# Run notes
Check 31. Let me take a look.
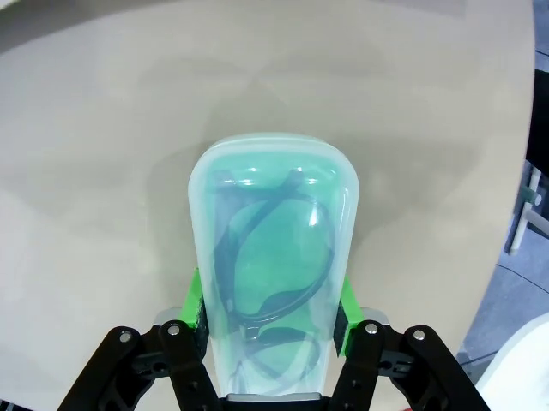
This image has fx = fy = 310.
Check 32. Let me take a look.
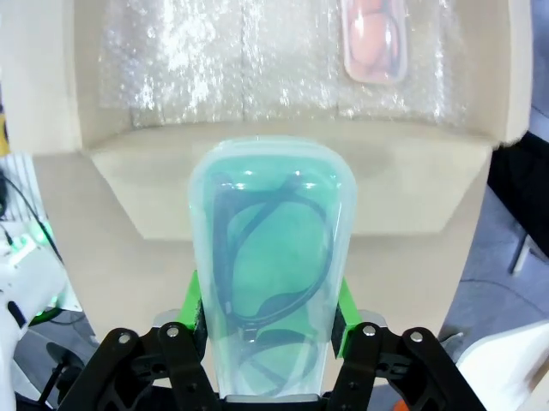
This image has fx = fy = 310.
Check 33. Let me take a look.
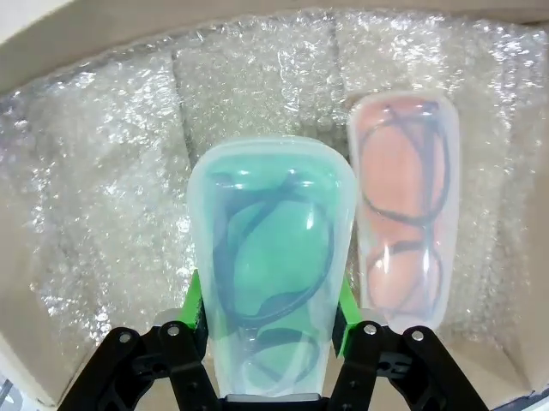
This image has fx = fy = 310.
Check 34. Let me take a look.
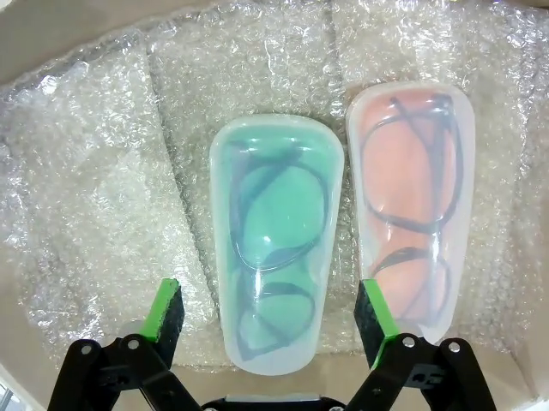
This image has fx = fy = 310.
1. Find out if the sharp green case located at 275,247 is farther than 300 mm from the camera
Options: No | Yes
No
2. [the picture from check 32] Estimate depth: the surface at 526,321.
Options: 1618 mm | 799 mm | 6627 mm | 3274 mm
1618 mm
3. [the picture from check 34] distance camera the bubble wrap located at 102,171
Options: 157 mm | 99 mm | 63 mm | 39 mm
157 mm
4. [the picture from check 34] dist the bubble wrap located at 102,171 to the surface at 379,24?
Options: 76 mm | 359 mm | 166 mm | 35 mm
166 mm
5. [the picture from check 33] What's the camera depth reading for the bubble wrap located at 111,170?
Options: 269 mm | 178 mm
178 mm
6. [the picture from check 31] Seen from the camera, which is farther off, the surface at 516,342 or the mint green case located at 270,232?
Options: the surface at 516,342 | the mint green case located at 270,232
the surface at 516,342
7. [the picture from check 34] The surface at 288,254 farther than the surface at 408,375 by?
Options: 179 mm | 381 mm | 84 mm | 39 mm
84 mm
